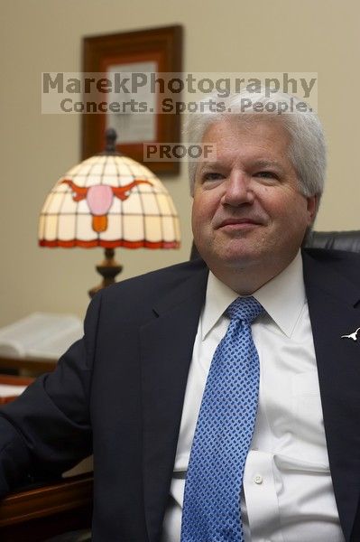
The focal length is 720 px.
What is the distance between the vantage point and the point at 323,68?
2.88 metres

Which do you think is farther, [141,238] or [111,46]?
[111,46]

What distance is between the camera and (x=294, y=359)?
156 cm

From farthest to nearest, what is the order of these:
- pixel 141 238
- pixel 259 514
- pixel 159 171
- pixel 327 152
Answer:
pixel 159 171 → pixel 141 238 → pixel 327 152 → pixel 259 514

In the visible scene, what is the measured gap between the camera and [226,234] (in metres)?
1.55

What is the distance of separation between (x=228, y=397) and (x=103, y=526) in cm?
39

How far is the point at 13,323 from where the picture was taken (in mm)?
3594

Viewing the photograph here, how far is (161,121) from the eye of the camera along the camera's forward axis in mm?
3305

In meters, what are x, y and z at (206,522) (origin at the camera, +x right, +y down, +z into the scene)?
(0.05, 0.50, 1.44)

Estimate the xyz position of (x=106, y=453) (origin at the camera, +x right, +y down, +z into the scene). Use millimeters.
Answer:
(-160, 396, 1570)

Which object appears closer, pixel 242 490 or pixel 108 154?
pixel 242 490

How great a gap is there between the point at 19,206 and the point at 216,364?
2.45 meters

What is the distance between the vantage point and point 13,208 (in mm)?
3791

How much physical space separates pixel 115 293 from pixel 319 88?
154 cm

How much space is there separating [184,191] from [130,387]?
1.78 meters

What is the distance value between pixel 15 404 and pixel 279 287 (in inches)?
25.5

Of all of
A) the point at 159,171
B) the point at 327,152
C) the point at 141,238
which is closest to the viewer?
the point at 327,152

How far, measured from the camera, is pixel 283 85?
296 centimetres

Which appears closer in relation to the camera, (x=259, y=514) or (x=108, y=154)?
(x=259, y=514)

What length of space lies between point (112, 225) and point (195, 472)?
1100mm

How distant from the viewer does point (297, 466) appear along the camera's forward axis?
1459mm

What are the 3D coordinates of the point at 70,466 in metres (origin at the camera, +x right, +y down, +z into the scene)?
(-0.25, 0.45, 1.67)

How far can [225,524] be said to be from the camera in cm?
142
